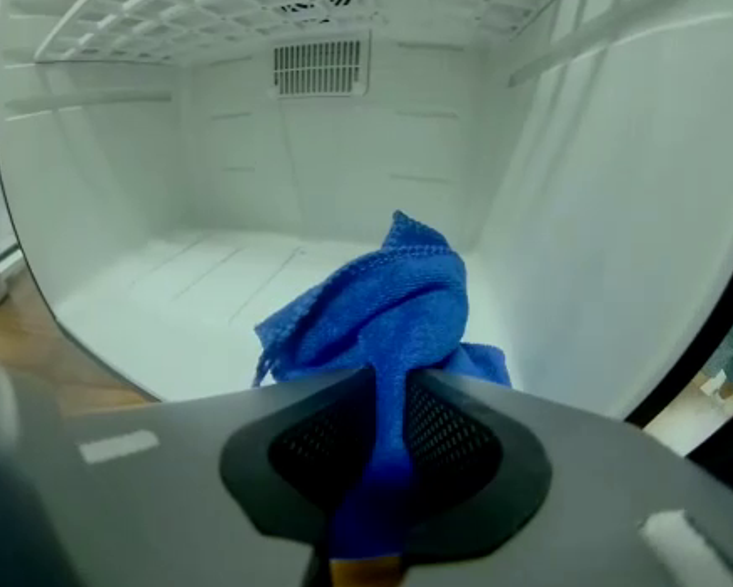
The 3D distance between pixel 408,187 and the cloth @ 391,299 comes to one hundred fifty-nine millimetres.
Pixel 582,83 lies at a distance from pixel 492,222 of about one hundred thirty-four millimetres.
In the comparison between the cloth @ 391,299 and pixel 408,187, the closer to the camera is the cloth @ 391,299.
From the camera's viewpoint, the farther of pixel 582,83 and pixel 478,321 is pixel 478,321.
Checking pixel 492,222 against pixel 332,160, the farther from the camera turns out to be pixel 332,160.
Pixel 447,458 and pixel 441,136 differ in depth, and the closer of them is pixel 447,458.
